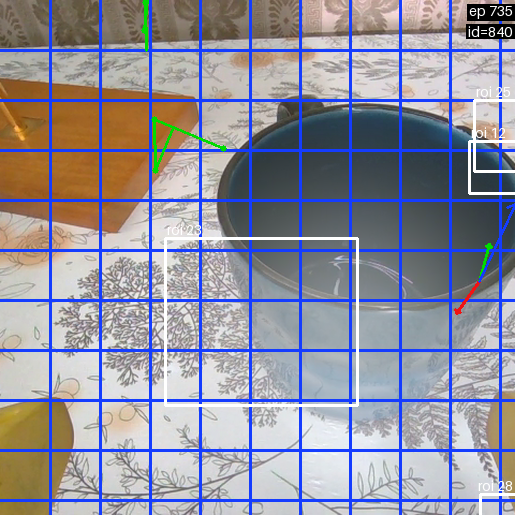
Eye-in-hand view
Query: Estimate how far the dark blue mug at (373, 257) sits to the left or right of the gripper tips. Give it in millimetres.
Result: 45 to the right
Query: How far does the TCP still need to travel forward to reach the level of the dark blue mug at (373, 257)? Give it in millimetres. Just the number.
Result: 103
